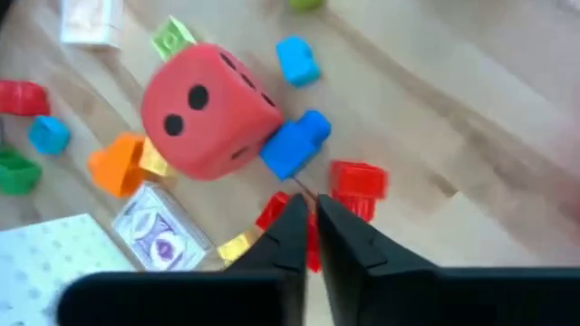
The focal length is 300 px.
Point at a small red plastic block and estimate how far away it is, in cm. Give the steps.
Position in the image: (276, 202)
Opposite edges: (261, 228), (284, 193)
Size in pixels = sqrt((284 - 261)^2 + (228 - 193)^2) = 42 px
Physical size ≈ 3.5 cm
Distance = focal length * physical size / size in pixels = 300 * 3.5 / 42 = 25.0 cm
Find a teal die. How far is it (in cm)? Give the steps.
Position in the image: (49, 134)
Opposite edges: (40, 152), (57, 118)
Size in pixels = sqrt((57 - 40)^2 + (152 - 118)^2) = 38 px
Physical size ≈ 4.3 cm
Distance = focal length * physical size / size in pixels = 300 * 4.3 / 38 = 33.9 cm
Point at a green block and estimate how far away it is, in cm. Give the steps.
Position in the image: (174, 39)
Opposite edges: (155, 47), (185, 28)
Size in pixels = sqrt((185 - 155)^2 + (47 - 28)^2) = 36 px
Physical size ≈ 3.5 cm
Distance = focal length * physical size / size in pixels = 300 * 3.5 / 36 = 29.2 cm
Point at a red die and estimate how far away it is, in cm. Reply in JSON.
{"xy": [212, 116], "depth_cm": 20.1}
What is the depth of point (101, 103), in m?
0.335
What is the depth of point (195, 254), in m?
0.282
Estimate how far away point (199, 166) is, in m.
0.212
